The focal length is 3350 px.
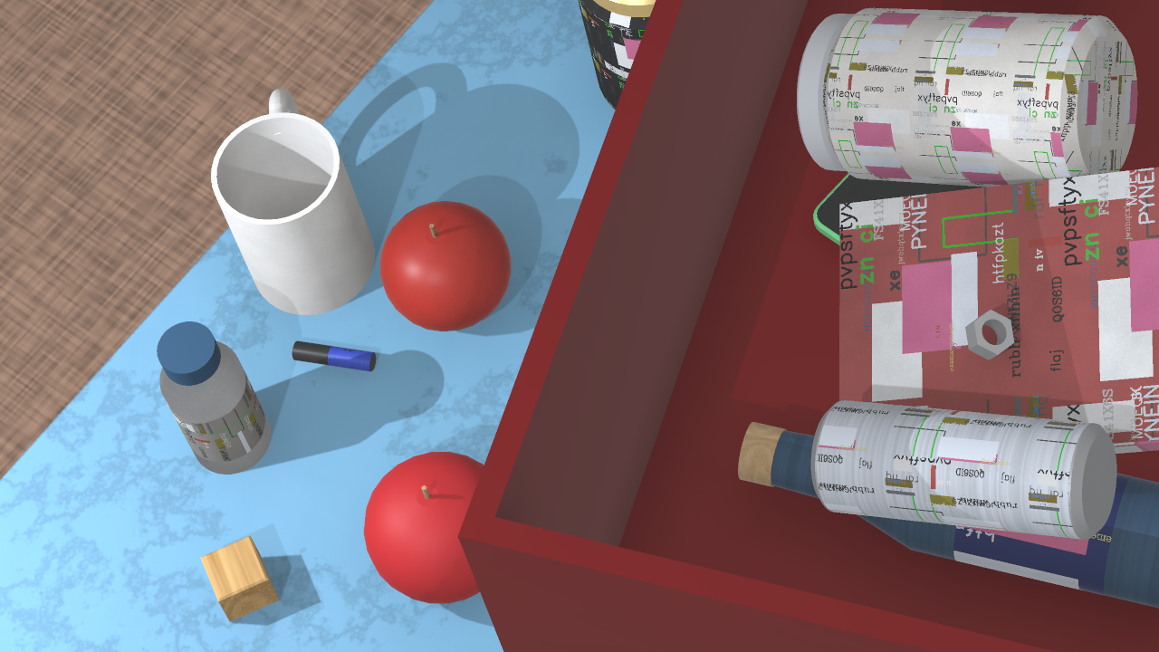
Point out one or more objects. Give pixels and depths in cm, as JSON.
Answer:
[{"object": "mug", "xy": [282, 184], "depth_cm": 181.0}, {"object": "nut", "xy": [999, 328], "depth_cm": 158.5}]

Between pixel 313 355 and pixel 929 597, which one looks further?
pixel 313 355

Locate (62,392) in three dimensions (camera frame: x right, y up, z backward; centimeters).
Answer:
(-42.5, -5.5, -275.6)

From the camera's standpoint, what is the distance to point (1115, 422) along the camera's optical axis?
1556 millimetres

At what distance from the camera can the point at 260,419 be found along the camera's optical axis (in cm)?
175.2

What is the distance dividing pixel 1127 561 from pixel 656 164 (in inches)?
11.71

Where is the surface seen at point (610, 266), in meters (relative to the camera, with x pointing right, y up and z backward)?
(0.015, 0.028, -1.582)

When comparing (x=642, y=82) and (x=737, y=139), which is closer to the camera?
(x=642, y=82)

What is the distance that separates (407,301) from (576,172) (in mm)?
137

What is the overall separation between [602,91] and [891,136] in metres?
0.249

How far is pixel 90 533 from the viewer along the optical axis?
1761 millimetres

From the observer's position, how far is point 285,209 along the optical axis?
183.0 cm

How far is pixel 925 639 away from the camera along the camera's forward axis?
1.429 metres

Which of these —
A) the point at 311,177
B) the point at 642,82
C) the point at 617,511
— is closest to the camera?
the point at 642,82

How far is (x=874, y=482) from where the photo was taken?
154.7 cm

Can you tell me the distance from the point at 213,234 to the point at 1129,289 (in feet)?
4.477

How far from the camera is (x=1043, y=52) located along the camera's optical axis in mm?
1592

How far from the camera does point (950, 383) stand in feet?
5.236
